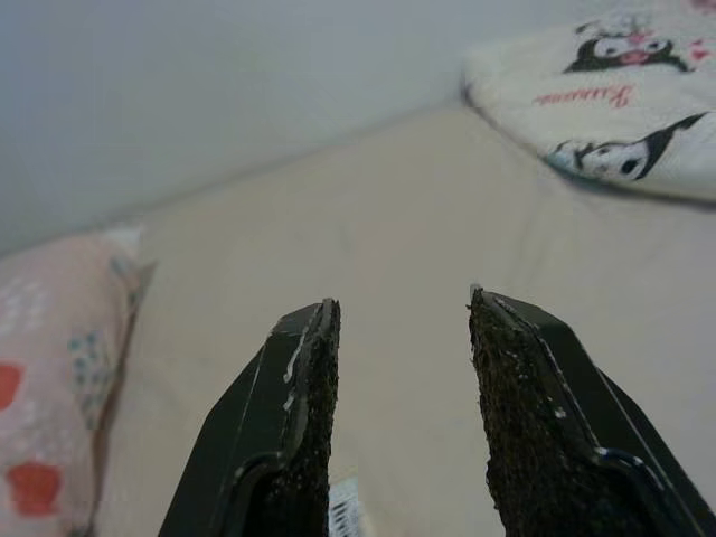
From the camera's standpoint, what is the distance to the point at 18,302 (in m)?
0.498

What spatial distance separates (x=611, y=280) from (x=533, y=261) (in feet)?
0.290

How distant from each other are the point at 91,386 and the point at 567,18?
3.368 feet

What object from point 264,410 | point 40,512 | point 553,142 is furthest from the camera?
point 553,142

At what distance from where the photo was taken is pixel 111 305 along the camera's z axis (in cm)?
57.7

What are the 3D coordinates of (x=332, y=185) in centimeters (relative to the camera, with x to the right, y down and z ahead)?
(-4.7, -14.6, 81.2)

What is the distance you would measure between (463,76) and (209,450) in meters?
0.974

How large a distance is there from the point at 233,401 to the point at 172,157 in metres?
0.898

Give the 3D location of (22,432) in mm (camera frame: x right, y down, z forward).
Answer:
(-289, 141, 396)

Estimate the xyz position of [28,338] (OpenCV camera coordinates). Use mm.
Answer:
(-334, 71, 464)

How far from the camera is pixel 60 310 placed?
1.669 ft

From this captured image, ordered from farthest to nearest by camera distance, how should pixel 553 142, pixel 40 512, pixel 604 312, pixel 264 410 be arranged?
pixel 553 142 → pixel 604 312 → pixel 40 512 → pixel 264 410

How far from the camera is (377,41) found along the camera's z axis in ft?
2.793

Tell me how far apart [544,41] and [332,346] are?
989 mm

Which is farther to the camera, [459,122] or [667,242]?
[459,122]

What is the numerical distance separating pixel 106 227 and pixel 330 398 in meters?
0.937

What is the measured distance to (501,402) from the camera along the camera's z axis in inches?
3.40

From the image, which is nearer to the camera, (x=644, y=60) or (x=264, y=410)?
(x=264, y=410)

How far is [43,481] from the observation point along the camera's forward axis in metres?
0.384

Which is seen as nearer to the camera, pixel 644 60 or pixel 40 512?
pixel 40 512

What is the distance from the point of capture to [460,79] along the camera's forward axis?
0.924 metres

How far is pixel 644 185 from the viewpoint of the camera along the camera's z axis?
0.572 meters

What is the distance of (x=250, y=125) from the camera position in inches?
34.43
